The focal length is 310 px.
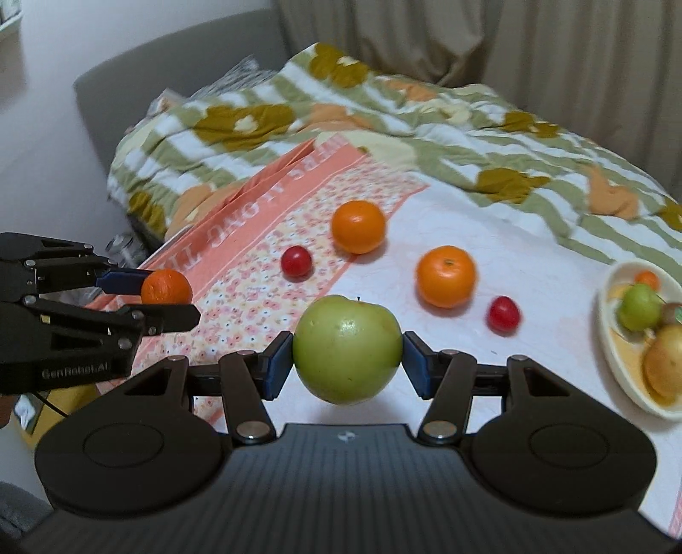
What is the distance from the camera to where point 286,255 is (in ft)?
1.023

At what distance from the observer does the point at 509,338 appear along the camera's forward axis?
10.10 inches

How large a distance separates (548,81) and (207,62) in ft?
4.788

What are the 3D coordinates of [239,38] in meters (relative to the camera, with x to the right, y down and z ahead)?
(-0.493, -1.053, 1.169)

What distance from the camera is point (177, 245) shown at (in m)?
0.314

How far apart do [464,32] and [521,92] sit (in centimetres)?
36.9

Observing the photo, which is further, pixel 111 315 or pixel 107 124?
pixel 107 124

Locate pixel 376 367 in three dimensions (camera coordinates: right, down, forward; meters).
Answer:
(0.012, 0.041, 0.118)

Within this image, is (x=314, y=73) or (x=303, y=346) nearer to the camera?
(x=303, y=346)

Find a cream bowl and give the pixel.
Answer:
[614,362]

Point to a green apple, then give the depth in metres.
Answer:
(348, 350), 0.117 metres

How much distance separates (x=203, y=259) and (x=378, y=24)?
131.7 cm

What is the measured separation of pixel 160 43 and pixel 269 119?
645 mm

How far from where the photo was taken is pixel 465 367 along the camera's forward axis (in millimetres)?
87

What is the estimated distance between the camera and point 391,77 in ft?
3.773

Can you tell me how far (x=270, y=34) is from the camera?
4.269 ft

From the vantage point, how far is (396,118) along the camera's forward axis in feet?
2.986

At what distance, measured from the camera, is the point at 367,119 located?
89.8cm

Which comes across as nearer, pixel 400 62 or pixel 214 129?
pixel 214 129
